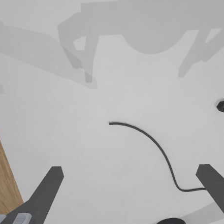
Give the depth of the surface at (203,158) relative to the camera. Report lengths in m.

0.23 meters

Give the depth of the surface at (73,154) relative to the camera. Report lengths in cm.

22 centimeters

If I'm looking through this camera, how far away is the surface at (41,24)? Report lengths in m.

0.14 meters

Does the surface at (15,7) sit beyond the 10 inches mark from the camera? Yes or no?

No

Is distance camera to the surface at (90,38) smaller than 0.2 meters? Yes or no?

Yes

